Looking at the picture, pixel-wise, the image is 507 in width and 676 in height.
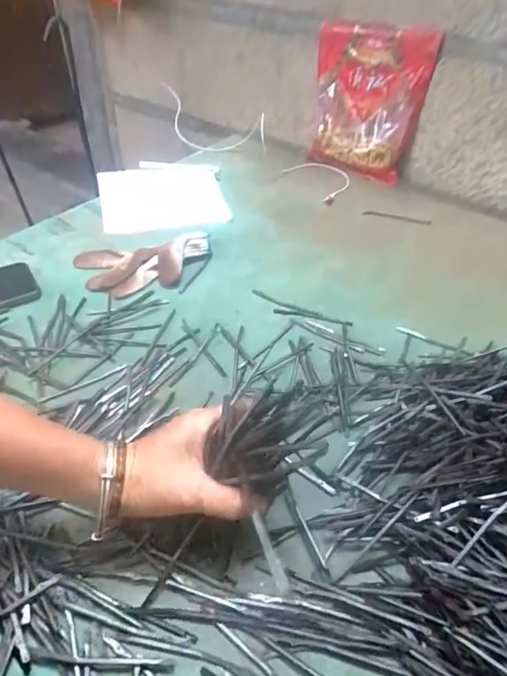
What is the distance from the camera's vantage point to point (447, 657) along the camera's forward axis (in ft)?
0.91

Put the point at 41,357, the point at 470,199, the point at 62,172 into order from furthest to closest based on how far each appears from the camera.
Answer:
the point at 62,172 > the point at 470,199 > the point at 41,357

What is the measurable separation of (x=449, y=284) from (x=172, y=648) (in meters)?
0.56

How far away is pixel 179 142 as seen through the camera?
46.91 inches

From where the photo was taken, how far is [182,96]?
105.7cm

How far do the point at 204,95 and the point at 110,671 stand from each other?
3.597 ft

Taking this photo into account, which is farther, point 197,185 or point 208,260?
point 197,185

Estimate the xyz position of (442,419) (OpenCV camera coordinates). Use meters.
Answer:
(0.165, 0.071, 0.381)

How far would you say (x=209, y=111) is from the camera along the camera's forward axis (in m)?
1.08

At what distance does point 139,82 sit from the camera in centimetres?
110.8

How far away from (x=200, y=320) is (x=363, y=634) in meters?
0.35

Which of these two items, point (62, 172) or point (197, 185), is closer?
point (197, 185)

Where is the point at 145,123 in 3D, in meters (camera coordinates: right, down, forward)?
(-0.298, -0.593, 1.201)

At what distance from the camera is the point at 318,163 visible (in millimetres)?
850

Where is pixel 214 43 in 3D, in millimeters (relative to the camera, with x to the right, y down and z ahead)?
(-77, -590, 870)

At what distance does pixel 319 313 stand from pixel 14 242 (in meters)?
0.45

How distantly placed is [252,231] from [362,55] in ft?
1.27

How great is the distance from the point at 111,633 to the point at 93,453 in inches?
4.85

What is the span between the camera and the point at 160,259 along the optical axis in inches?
22.85

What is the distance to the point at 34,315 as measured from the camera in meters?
0.52

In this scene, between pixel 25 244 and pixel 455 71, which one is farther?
pixel 455 71

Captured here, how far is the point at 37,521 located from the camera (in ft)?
1.14

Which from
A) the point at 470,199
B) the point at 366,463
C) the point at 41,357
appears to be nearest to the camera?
the point at 366,463
